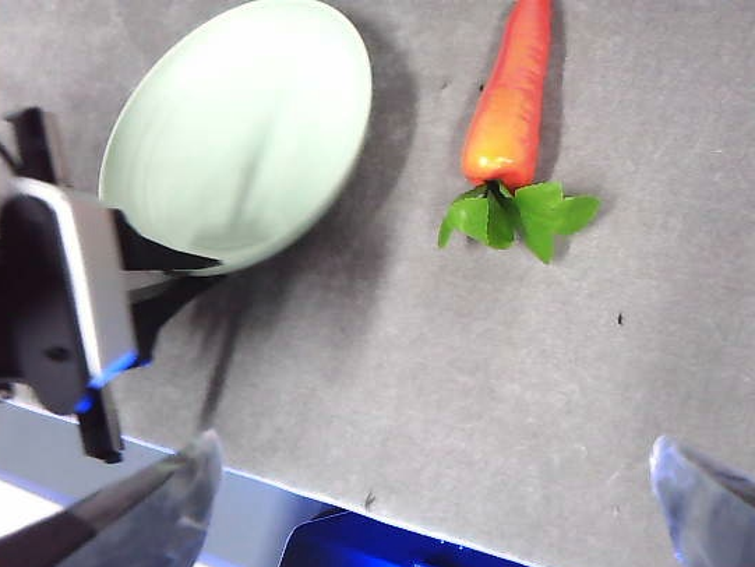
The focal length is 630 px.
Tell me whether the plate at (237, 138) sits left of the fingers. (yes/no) yes
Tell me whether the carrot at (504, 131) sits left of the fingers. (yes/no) no
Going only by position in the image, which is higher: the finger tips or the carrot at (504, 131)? the carrot at (504, 131)
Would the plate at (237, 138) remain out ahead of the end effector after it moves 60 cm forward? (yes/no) no
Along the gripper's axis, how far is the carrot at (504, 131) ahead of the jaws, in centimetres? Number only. 22.4
